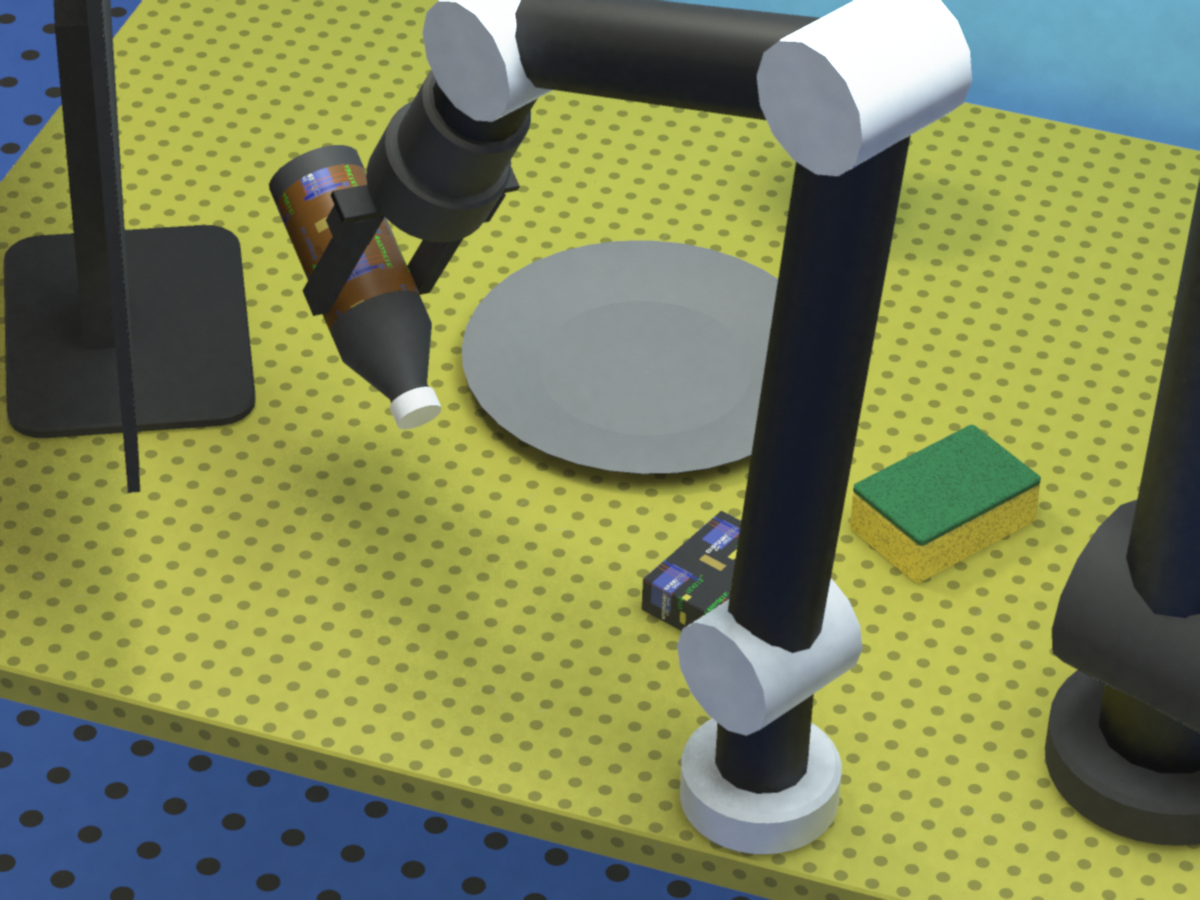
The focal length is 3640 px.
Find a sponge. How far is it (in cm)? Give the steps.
Pixel: (944, 503)
Edges: (868, 543), (1021, 461)
Size in the image = sqrt((1021 - 868)**2 + (543 - 461)**2) = 174 px
True size ~ 11.7 cm
Distance = focal length * true size / size in the image = 3640 * 11.7 / 174 = 244.8 cm
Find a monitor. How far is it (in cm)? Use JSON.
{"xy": [164, 284], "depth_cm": 259.9}
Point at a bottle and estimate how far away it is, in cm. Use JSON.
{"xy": [374, 292], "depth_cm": 229.0}
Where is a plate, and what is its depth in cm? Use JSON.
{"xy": [626, 355], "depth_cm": 255.9}
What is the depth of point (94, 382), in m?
2.515
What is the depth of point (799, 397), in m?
1.977
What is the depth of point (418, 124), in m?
2.142
